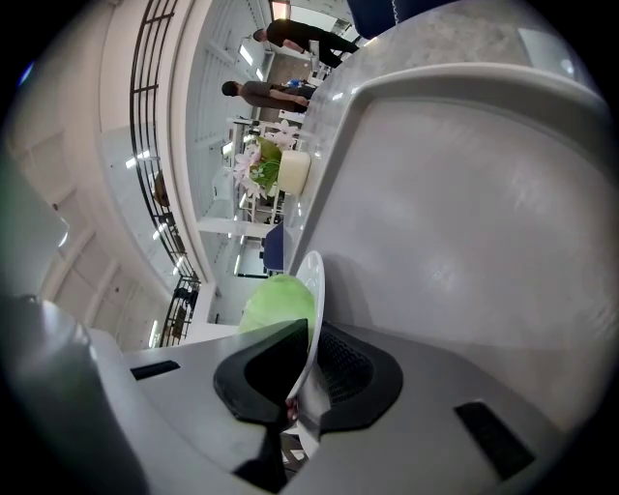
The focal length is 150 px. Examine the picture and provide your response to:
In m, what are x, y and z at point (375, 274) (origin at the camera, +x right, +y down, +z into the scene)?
(0.044, 0.015, 0.096)

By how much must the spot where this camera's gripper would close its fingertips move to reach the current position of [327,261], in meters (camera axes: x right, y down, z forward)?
(0.026, -0.043, 0.064)

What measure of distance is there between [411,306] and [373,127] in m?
0.14

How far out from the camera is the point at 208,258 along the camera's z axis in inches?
135.73

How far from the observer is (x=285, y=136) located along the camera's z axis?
348mm

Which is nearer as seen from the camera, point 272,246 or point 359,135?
point 359,135

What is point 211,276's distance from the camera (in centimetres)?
387.3

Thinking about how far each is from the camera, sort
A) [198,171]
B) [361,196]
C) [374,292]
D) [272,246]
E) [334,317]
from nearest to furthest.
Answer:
[374,292], [361,196], [334,317], [272,246], [198,171]

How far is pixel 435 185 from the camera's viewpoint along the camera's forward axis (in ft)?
0.18

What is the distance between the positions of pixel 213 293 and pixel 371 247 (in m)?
4.94

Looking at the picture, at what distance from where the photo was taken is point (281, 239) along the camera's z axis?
2.698ft

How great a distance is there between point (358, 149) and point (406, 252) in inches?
4.23

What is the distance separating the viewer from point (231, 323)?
13.288ft

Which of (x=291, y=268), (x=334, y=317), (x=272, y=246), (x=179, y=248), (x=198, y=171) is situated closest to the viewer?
(x=334, y=317)

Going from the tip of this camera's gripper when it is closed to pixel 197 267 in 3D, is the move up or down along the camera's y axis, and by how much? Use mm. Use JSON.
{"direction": "down", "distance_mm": 346}

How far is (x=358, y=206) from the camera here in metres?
0.12

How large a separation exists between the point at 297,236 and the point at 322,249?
0.23 m

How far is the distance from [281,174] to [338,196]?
0.28m

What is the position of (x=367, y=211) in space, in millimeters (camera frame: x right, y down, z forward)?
(43, -32, 108)

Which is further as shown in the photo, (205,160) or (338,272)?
(205,160)

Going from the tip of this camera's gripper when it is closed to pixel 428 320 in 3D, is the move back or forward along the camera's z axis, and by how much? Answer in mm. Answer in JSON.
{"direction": "back", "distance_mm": 51}

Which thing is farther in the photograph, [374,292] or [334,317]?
[334,317]

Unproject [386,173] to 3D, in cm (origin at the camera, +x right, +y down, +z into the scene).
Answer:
(5.2, -5.5, 8.8)

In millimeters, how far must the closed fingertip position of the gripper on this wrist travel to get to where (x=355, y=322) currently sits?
43

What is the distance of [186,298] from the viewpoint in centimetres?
361.4

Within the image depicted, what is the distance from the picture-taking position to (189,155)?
1.77 metres
